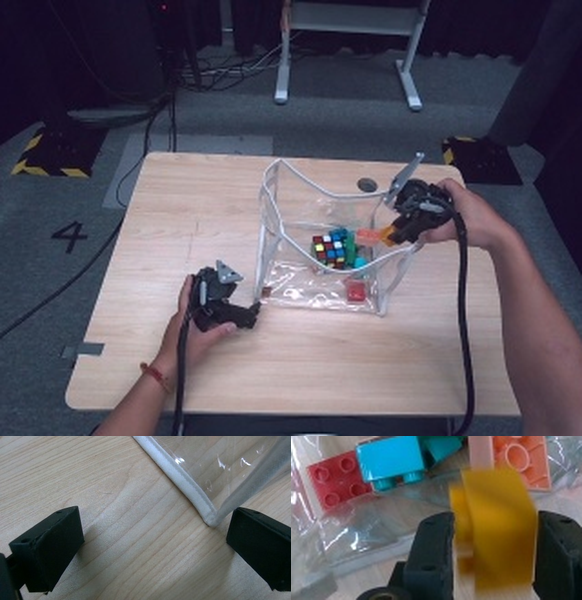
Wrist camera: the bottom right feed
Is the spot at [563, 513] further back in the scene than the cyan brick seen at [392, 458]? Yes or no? Yes.
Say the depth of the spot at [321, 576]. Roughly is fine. 0.23 meters.
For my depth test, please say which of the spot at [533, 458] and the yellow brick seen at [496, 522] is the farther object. The spot at [533, 458].
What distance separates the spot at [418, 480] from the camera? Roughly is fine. 0.19 meters.
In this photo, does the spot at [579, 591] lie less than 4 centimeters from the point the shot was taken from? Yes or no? No.
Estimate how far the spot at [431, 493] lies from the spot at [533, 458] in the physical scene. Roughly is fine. 0.08 meters.
